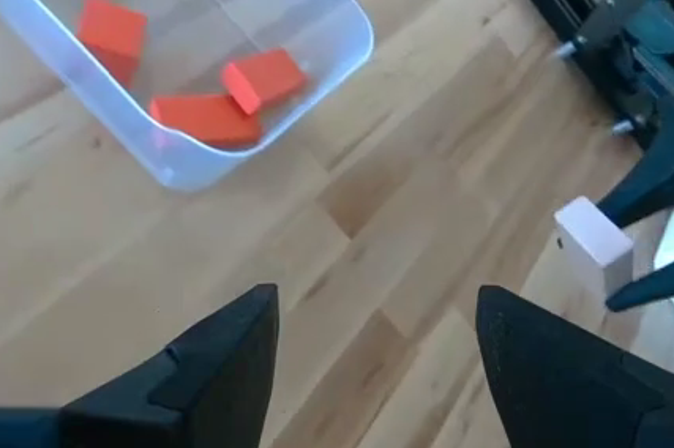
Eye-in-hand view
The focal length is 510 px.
Operator: I'm about to grab the red block seen at <264, 76>. How wide is it? Give it in millimetres. Tell me briefly.
Robot: The real-world width of the red block seen at <264, 76> is close to 33 mm.
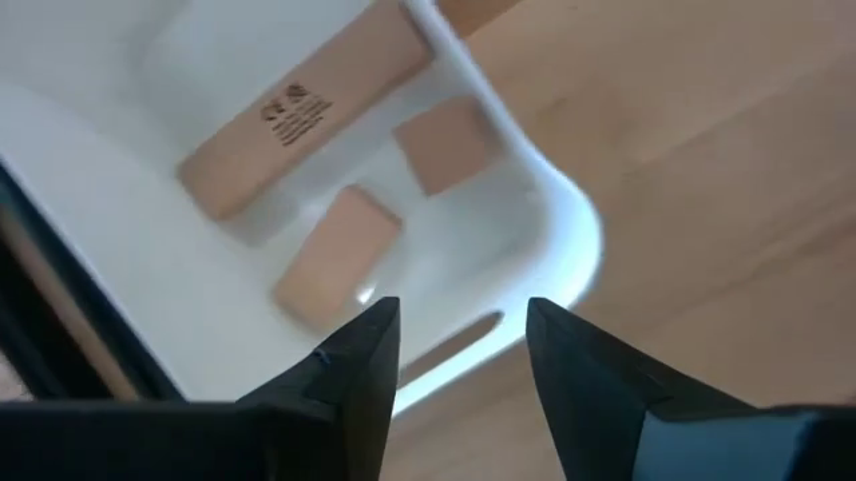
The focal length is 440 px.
Operator: I'm about to grab the pale wood block seen at <447, 138>. How wide is it? Give it in millimetres. Tell me briefly.
Robot: The real-world width of the pale wood block seen at <447, 138> is close to 35 mm.
